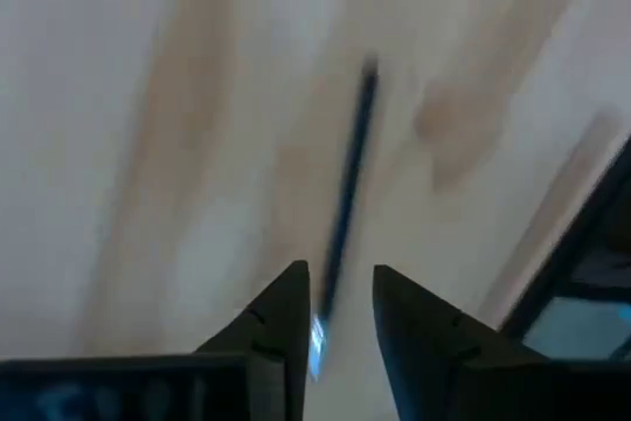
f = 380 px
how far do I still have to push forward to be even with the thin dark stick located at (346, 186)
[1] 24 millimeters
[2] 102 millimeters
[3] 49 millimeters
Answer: [3] 49 millimeters
